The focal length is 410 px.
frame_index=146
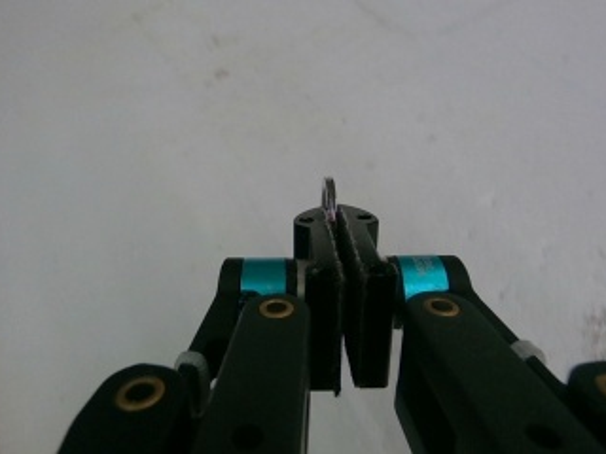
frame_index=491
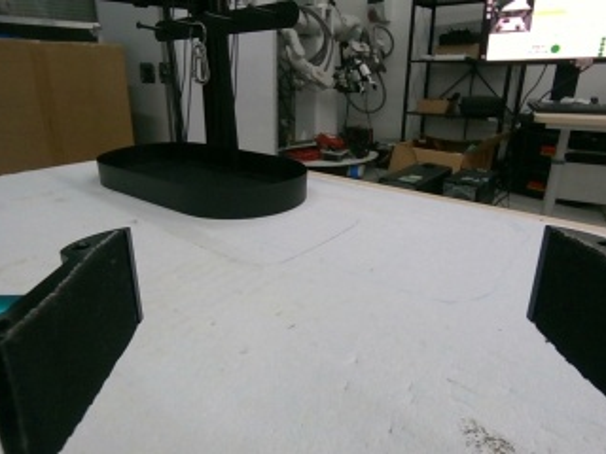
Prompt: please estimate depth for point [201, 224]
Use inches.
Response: 14.8 inches.

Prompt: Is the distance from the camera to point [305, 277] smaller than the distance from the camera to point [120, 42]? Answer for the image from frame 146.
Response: Yes.

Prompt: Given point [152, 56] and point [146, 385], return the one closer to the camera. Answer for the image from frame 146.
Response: Point [146, 385].

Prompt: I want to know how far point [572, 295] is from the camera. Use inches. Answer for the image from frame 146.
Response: 6.1 inches.

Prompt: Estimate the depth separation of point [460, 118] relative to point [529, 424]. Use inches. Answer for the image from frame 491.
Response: 118.0 inches.

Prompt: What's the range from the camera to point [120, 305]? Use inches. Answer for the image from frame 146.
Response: 6.8 inches.

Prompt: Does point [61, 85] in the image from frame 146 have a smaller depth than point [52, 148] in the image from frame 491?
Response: Yes.

